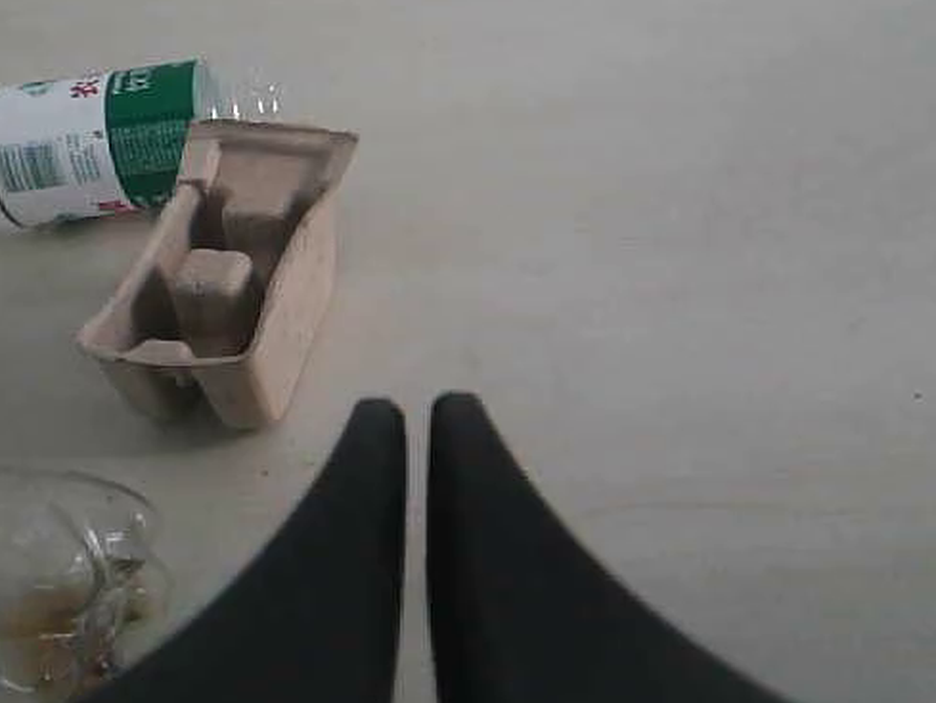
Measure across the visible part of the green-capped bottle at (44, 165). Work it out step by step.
True size ~ 6.2 cm
Edges: (32, 82), (53, 222)
Apparent size = sqrt((53 - 32)**2 + (222 - 82)**2) = 142 px
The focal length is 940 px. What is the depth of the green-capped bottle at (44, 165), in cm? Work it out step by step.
Depth = focal length * true size / apparent size = 940 * 6.2 / 142 = 41.0 cm
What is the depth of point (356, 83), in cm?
50.5
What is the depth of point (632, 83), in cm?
47.2
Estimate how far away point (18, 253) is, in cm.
42.9
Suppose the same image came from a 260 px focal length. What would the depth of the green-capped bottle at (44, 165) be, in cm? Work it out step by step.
Depth = focal length * true size / apparent size = 260 * 6.2 / 142 = 11.4 cm
